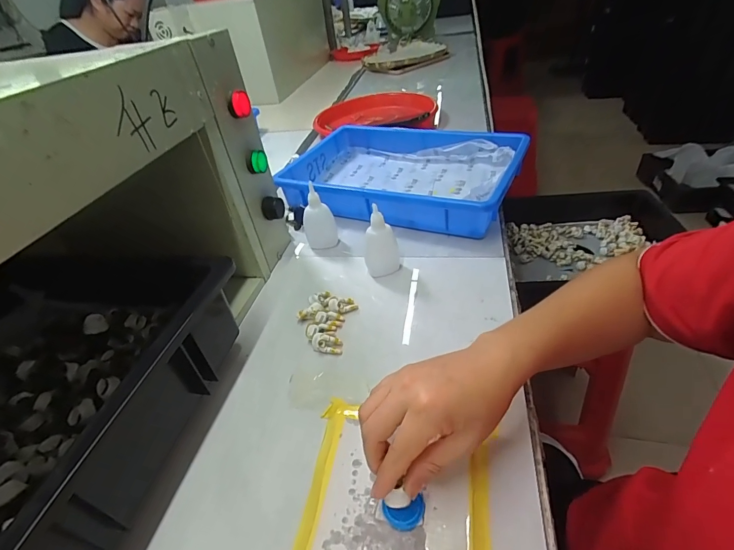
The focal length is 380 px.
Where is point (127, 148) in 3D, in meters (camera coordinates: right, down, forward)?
(-0.186, -0.098, 0.296)

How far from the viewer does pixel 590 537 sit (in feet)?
1.222

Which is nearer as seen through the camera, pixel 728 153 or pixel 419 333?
pixel 419 333

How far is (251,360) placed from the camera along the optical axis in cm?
40.4

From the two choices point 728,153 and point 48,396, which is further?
point 728,153

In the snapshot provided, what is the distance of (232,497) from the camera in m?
0.301

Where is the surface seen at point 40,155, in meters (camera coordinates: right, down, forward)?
(-0.202, -0.074, 0.235)

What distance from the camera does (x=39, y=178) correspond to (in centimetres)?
23.4

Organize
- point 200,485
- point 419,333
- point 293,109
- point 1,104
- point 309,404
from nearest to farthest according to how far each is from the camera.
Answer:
point 1,104
point 200,485
point 309,404
point 419,333
point 293,109

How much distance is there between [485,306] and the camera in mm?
426

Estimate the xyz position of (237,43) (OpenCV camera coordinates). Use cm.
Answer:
(-37.2, -66.6, 109.3)

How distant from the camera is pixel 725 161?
1.623 metres

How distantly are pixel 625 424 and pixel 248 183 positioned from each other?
3.638 ft

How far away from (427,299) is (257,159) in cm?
26.5

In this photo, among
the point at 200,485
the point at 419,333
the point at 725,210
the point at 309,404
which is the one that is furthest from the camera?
the point at 725,210

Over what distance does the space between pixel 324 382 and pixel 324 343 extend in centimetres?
4.2

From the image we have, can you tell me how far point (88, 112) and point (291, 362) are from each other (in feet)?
0.883

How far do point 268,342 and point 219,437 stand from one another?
0.114 m

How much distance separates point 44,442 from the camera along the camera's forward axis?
31.5cm

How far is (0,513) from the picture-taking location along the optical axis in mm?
260

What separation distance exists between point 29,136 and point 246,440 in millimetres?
269

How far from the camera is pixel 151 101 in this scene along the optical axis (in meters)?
0.316
